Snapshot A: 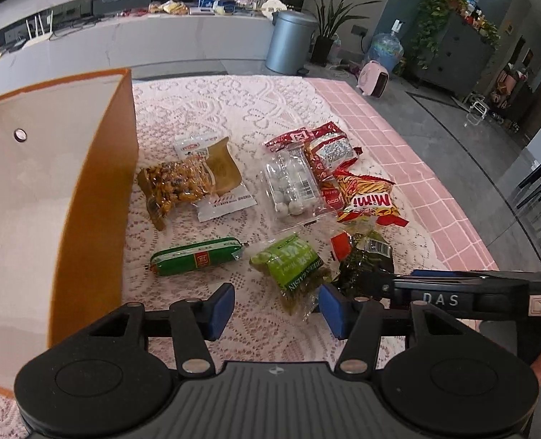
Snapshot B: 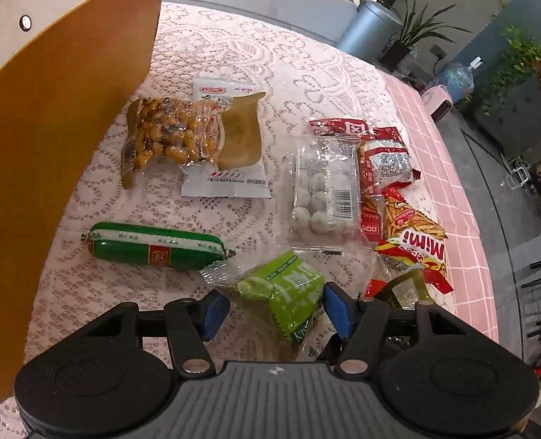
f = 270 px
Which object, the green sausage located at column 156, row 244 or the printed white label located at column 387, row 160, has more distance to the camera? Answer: The printed white label.
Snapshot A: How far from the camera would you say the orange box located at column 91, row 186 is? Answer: Roughly 5.8 inches.
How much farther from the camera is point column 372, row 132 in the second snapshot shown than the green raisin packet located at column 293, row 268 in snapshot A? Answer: 1.8 inches.
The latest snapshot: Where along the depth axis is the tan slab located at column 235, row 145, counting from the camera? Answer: Roughly 6.7 inches.
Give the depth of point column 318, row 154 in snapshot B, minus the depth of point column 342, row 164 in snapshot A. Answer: -5.9 inches.
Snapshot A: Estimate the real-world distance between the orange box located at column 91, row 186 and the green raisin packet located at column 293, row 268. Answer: Roughly 6.4 inches.
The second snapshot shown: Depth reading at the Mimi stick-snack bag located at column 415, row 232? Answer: Roughly 7.5 inches.
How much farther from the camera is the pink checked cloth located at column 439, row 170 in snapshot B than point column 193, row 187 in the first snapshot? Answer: 3.6 inches.
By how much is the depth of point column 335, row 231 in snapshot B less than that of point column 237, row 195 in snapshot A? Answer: 3.7 inches.
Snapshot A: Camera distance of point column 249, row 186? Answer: Roughly 12.2 inches.
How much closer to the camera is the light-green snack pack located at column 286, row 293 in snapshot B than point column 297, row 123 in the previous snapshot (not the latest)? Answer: 11.2 inches.
